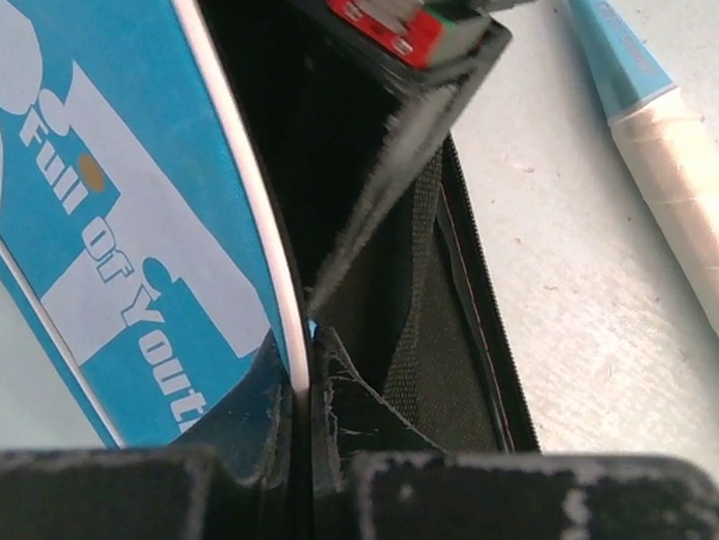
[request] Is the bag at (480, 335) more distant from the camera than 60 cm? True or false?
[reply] False
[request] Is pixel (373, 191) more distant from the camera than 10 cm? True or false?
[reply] True
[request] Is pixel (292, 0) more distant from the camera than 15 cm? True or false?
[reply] False
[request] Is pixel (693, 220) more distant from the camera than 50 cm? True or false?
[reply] False
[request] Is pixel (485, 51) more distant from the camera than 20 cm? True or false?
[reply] False
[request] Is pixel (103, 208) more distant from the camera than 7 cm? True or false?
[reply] True
